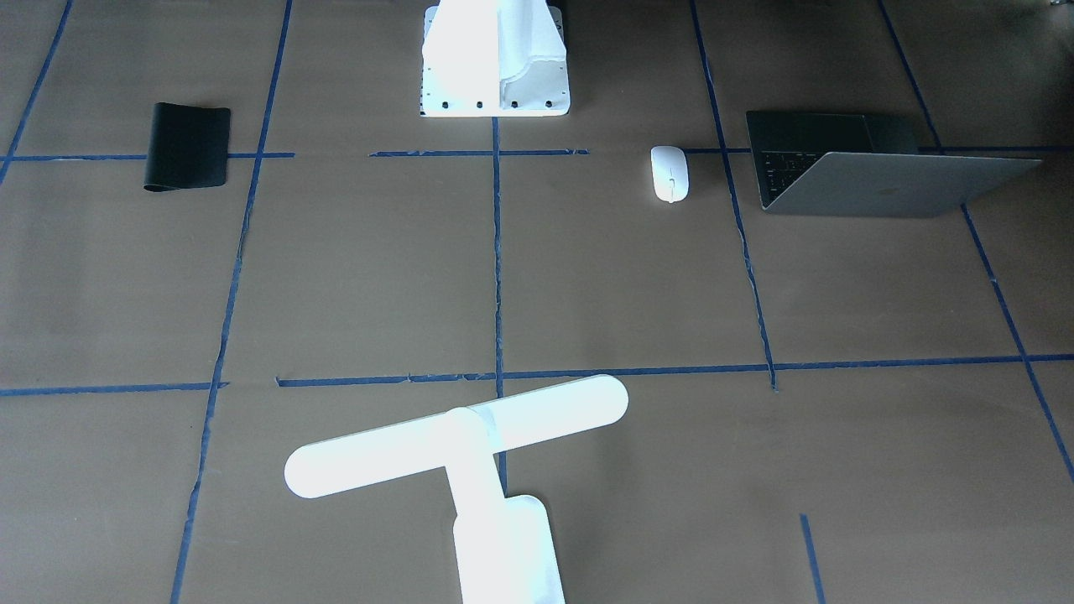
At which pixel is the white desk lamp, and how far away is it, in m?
(504, 549), 0.420 m
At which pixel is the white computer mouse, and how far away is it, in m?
(669, 164), 0.975 m
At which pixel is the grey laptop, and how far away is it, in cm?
(822, 164), 78.9 cm
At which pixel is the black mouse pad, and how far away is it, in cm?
(188, 146), 96.8 cm
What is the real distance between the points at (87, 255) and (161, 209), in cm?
12.3
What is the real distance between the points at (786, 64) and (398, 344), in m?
0.902
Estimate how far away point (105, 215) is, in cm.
91.8
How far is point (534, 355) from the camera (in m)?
0.850
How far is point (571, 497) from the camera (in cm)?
77.6
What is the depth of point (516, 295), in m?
0.887
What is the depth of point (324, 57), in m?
1.068
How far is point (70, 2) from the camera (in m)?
1.093
